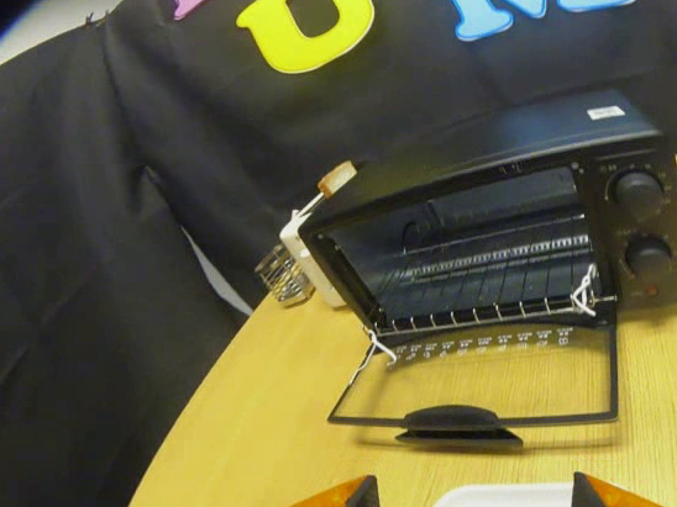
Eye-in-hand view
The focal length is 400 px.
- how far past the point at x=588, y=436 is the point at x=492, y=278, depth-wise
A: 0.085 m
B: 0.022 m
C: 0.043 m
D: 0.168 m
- D
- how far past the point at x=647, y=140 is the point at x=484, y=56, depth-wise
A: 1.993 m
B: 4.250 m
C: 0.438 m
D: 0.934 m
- C
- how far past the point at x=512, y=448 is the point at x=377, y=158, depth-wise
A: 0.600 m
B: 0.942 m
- A
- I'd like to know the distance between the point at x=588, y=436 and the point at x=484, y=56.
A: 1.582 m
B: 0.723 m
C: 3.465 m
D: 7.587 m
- B
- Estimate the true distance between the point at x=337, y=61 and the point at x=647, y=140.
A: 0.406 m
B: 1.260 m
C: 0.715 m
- C
